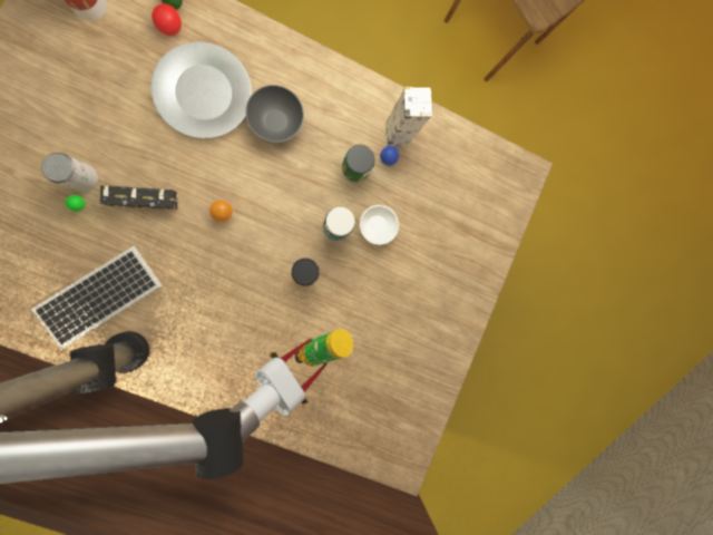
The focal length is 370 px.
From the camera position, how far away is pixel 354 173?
1.023 m

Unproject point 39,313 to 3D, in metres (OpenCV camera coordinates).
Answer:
(-0.831, 0.121, 0.973)

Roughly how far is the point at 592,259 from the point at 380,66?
1.604 m

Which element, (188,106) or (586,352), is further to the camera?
(586,352)

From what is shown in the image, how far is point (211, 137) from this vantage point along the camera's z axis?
103.0cm

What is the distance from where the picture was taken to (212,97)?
1044 millimetres

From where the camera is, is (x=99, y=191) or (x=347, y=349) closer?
(x=347, y=349)

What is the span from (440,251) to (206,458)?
81.3 cm

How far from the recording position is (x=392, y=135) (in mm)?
1031

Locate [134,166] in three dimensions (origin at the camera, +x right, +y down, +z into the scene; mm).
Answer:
(-611, -277, 1020)

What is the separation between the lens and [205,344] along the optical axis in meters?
1.046

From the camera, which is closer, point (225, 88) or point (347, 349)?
point (347, 349)

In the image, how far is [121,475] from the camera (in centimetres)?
71.1

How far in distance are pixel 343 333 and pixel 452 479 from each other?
5.430 ft

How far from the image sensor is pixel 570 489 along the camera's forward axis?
2.071 m

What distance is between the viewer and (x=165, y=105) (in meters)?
1.019

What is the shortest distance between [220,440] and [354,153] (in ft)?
2.450
